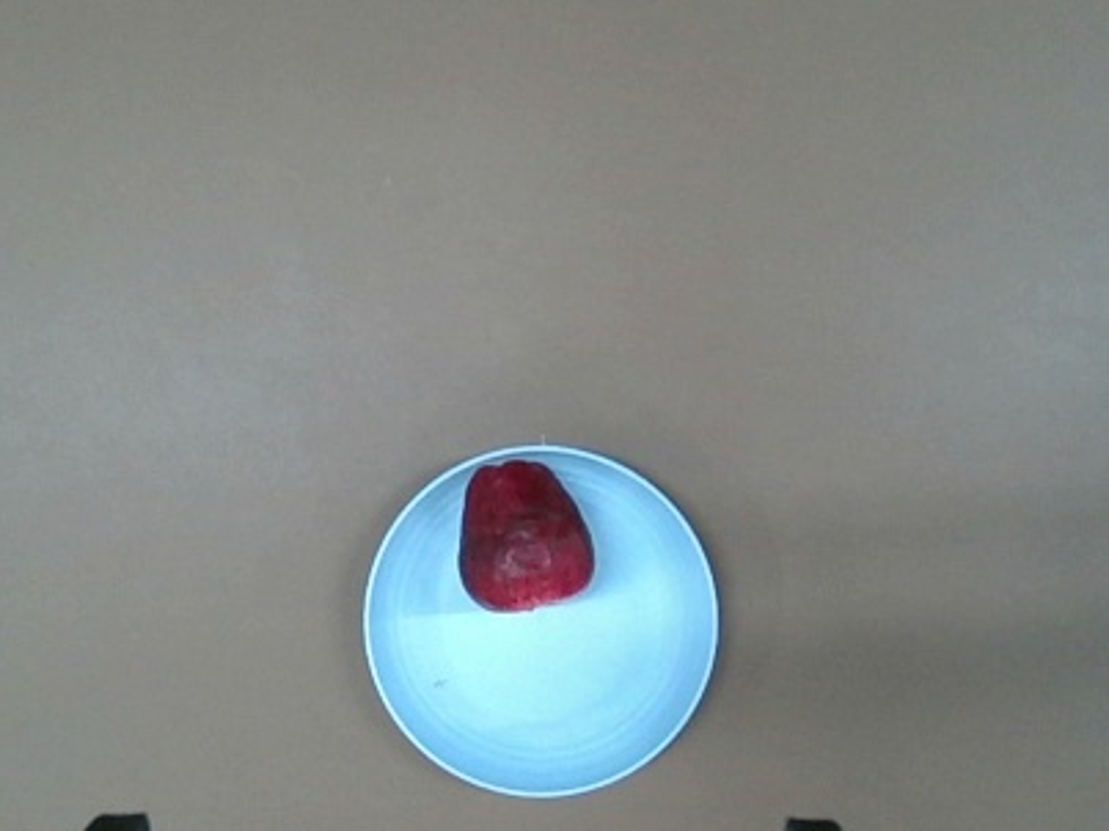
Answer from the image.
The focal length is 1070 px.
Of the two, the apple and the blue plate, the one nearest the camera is the apple.
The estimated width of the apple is 6.5 cm.
